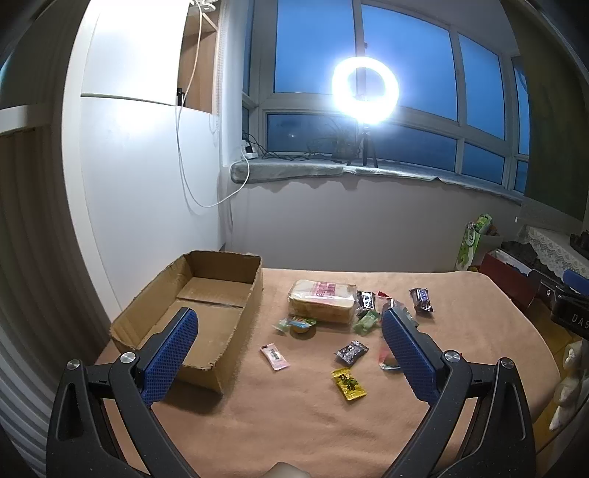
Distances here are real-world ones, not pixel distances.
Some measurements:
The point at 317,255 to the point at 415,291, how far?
559 millimetres.
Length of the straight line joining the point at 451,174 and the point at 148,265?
1787 millimetres.
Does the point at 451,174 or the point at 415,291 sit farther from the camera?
The point at 451,174.
